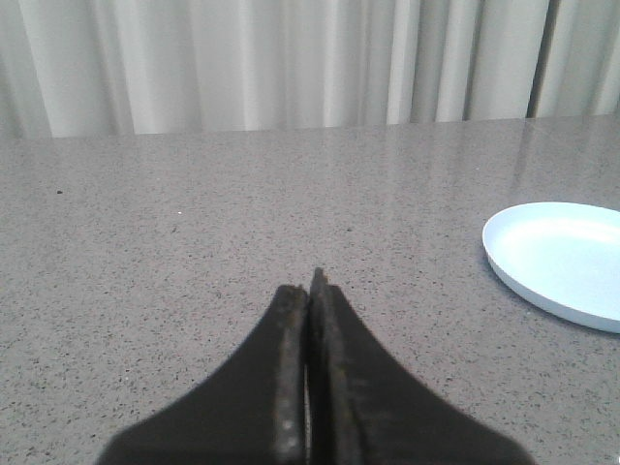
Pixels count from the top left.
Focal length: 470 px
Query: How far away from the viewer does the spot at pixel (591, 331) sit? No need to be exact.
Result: 14 in
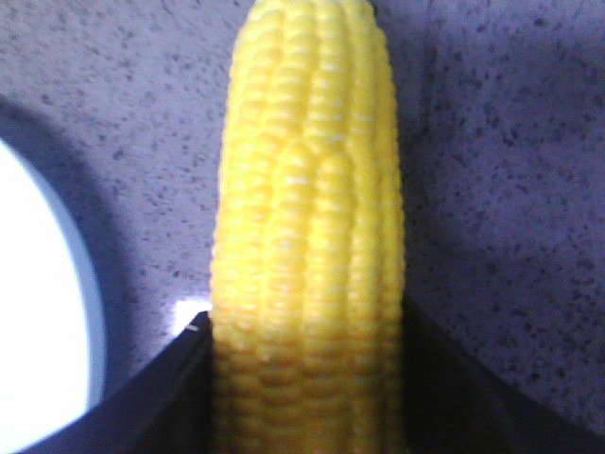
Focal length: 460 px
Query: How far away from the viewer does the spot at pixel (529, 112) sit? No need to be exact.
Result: 5 in
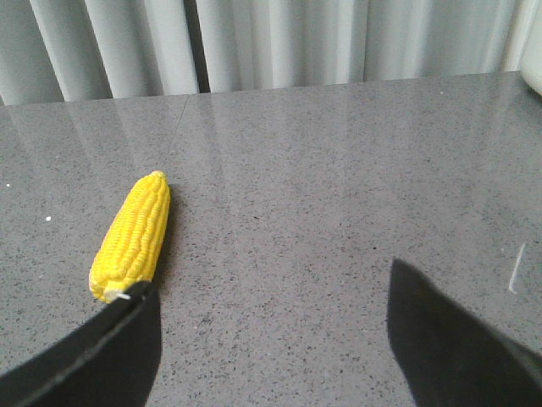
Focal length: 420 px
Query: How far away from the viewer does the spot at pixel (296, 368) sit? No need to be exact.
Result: 12 in
